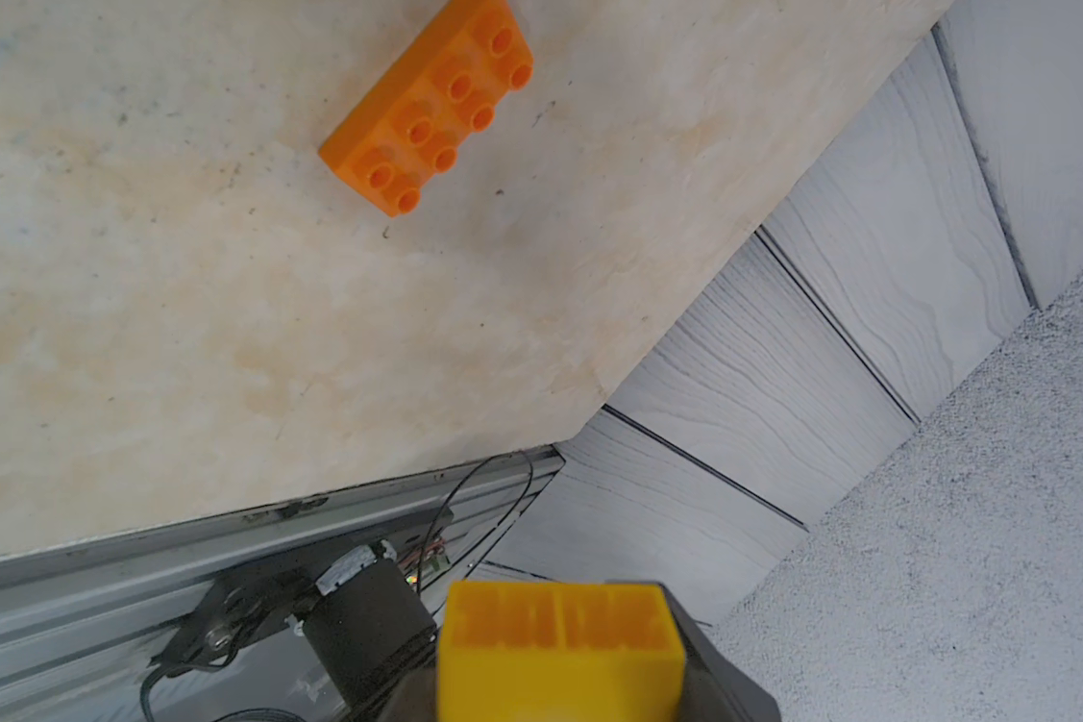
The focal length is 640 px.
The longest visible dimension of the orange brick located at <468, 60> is 6.1 cm.
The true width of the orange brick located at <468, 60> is 3.1 cm.
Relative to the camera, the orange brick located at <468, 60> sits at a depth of 17.8 cm.
